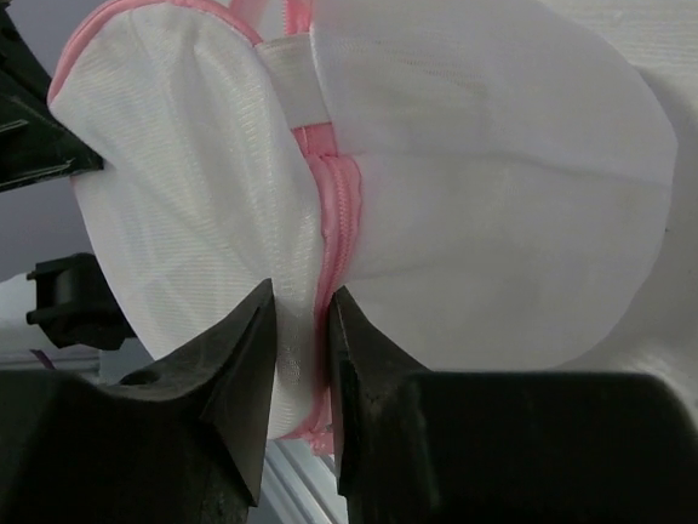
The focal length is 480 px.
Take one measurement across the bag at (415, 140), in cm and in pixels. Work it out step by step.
Actual size ~ 24.7 cm
Opposite edges: (98, 257), (628, 63)
Size in the image = sqrt((628 - 98)**2 + (257 - 63)**2) = 564 px
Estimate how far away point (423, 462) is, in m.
0.034
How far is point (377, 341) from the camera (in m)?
0.094
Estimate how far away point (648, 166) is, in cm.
19.3
